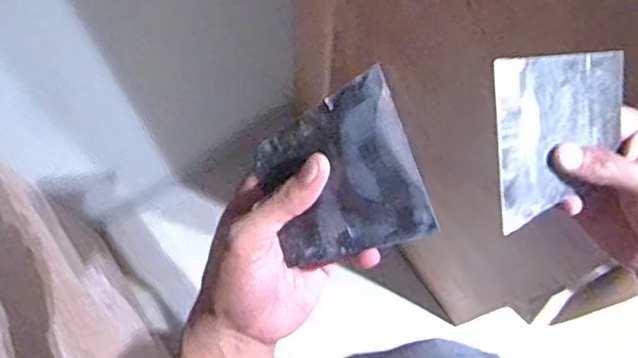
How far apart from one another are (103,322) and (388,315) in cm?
92.2

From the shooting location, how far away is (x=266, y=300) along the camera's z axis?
37.6 centimetres

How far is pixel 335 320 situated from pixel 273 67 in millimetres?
835

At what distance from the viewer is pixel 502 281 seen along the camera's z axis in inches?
46.42

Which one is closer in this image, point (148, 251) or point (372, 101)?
point (372, 101)

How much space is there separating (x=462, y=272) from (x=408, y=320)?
1.823ft

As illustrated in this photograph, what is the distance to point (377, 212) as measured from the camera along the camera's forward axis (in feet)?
1.122

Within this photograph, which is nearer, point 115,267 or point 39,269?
point 39,269

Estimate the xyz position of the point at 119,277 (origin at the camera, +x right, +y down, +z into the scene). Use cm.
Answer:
(-50.8, 25.1, 154.2)

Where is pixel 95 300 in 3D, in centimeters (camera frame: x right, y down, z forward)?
(-42.1, 22.9, 114.0)

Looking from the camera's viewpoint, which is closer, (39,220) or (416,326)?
(39,220)

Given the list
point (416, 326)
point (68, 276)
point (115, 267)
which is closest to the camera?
point (68, 276)

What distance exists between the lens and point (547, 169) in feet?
1.291

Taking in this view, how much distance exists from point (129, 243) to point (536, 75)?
1419 millimetres

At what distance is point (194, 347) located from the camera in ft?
1.267

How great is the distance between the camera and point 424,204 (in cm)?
32.8

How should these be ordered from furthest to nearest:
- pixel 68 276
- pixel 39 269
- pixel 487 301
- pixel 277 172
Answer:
pixel 487 301
pixel 68 276
pixel 39 269
pixel 277 172

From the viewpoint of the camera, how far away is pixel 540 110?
0.377 metres

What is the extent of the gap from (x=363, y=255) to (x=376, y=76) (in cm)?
10.2

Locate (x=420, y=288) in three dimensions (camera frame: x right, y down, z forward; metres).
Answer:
(0.263, 0.284, 1.570)

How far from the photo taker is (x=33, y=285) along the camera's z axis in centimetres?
83.7

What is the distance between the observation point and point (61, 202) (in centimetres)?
137.4

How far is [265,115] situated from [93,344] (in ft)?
2.104
